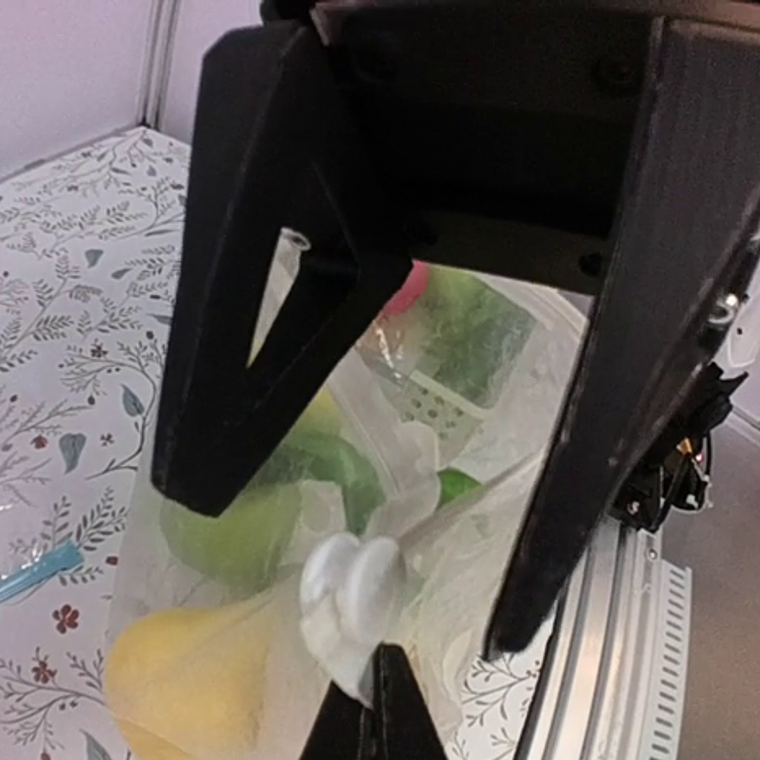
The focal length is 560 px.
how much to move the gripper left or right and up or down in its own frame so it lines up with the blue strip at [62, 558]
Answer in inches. Move the gripper 7.5 inches left and 5.3 inches down.
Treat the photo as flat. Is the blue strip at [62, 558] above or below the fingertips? The blue strip at [62, 558] appears above the fingertips in the photo.
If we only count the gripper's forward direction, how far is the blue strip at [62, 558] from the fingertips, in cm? That'd be 15.5 centimetres.
